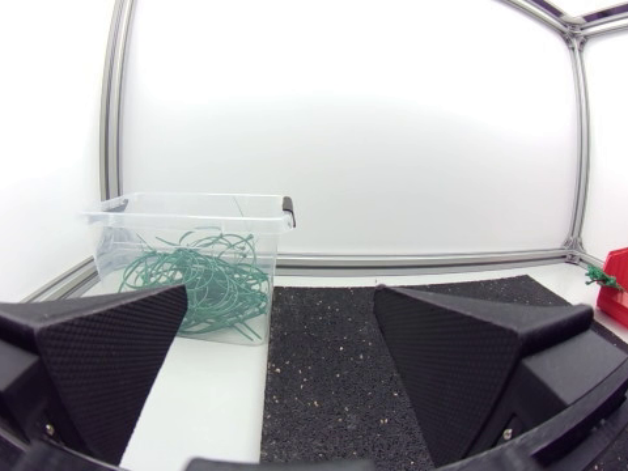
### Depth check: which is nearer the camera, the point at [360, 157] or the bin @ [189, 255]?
I'd say the bin @ [189, 255].

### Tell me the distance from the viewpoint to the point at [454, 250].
Depth: 27.3 in.

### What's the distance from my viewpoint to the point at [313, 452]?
The camera is 8.0 in from the point at [313, 452].

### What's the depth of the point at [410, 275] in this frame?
The depth is 25.0 in.

